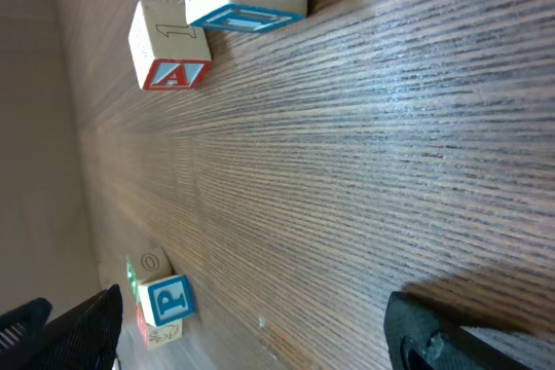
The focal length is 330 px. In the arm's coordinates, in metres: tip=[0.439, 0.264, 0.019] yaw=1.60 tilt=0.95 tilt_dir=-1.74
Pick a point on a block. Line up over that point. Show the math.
Block: pixel (171, 54)
Going straight down, the gripper lands at: (335, 271)
Error right in the picture: about -0.086 m
Error up in the picture: about 0.076 m
Picture right, in the arm's axes = (cos(yaw), sin(yaw)) = (cos(1.60), sin(1.60)) = (-0.029, 1.000)
Picture up, in the arm's axes = (-sin(yaw), cos(yaw)) = (-1.000, -0.029)
Move = error right * picture right + error up * picture up = -0.086 * (-0.029, 1.000) + 0.076 * (-1.000, -0.029) = (-0.074, -0.088) m
Target = tip + move = (0.439, 0.264) + (-0.074, -0.088) = (0.365, 0.176) m
Length of the move = sqrt((-0.074)^2 + (-0.088)^2) = 0.115 m
Lined up before the move (within 0.02 m)? 0.115 >= 0.02, so no
